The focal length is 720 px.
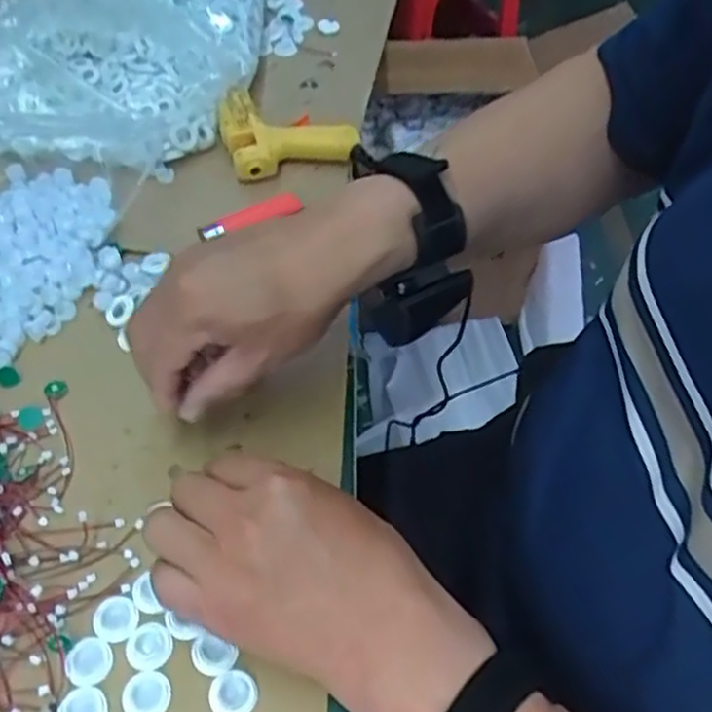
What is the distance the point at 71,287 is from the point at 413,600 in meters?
0.320

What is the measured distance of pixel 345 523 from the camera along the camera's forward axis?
34.0cm

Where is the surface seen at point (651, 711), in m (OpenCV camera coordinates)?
(0.126, 0.152, 0.312)

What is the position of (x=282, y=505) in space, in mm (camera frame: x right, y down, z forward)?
(-34, 68, 328)

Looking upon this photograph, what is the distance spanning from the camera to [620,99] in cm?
43.8

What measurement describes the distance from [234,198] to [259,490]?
30.2 centimetres

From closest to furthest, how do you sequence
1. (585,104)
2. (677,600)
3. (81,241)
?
(677,600), (585,104), (81,241)

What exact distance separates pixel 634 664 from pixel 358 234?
9.68 inches

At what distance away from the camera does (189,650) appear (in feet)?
1.185

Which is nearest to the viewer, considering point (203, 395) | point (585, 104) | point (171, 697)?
point (171, 697)

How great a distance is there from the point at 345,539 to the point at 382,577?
2.4cm

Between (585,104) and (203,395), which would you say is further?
(585,104)

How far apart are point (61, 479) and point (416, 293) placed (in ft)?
0.778

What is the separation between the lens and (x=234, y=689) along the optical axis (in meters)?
0.349

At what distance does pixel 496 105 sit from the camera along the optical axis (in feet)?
1.460

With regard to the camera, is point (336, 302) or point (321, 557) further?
point (336, 302)

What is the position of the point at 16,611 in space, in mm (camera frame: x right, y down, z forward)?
(-175, 131, 362)

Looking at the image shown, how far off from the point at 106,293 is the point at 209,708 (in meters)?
0.280

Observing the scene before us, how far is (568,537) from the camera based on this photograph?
364mm

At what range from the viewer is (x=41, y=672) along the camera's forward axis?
0.350m

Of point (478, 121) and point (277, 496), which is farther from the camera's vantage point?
point (478, 121)

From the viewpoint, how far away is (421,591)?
0.332 metres

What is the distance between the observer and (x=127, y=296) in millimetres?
488
